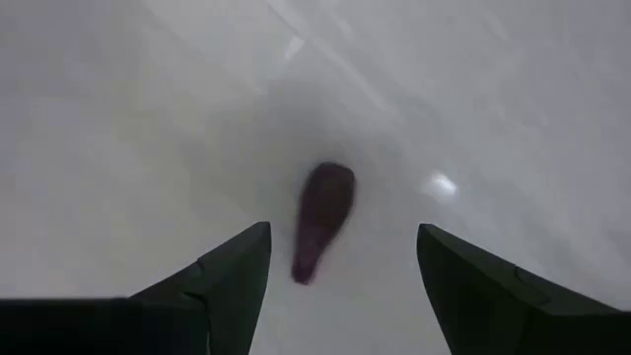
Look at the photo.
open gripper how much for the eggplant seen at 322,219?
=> 1.9 cm
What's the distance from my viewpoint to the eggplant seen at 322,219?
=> 13.6 cm
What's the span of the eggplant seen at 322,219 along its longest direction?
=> 5.6 cm
